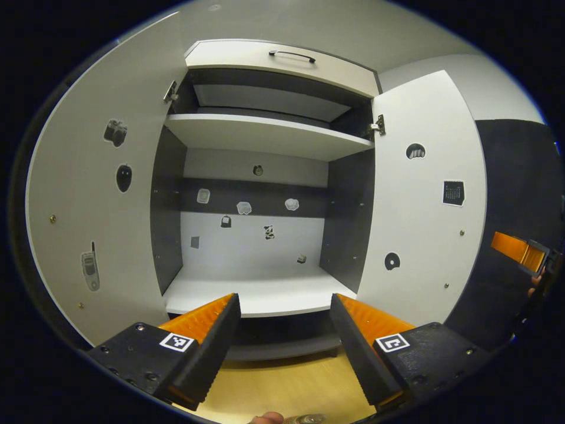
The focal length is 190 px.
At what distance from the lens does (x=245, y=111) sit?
53.9cm

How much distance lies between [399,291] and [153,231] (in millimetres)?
498

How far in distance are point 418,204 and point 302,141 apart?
31.4 centimetres

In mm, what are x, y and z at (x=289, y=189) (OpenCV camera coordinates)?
(22, -84, 621)

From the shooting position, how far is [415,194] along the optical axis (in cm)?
27.3

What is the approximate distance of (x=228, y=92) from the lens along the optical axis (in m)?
0.411

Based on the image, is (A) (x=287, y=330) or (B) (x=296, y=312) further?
(A) (x=287, y=330)

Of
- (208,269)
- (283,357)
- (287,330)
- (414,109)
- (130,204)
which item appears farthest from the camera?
(208,269)

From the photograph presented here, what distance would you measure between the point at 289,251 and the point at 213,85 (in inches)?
24.87

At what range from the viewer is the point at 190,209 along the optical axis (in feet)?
1.778

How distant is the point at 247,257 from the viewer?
599 mm

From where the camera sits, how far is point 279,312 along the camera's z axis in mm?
350

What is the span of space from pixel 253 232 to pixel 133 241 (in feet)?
1.344

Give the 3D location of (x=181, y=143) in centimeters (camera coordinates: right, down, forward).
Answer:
(-28.8, -22.1, 44.9)

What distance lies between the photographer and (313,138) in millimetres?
408

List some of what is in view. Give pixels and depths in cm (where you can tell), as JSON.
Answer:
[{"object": "cabinet", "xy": [264, 135], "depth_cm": 41.2}, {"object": "handle", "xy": [292, 55]}, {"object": "wooden tabletop", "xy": [288, 383]}]

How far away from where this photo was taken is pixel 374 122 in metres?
0.375

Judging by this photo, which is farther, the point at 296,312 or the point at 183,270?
the point at 183,270
